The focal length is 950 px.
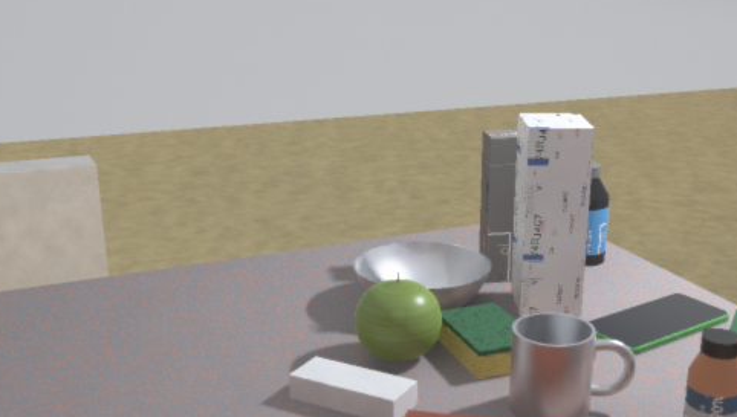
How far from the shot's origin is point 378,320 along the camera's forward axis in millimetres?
870

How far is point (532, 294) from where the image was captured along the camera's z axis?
0.996 m

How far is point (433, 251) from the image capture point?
1.093 metres

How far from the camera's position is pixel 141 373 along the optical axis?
0.895 meters

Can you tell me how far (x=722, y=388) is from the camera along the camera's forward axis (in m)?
0.693

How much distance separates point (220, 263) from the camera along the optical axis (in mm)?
1176

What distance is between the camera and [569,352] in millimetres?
758
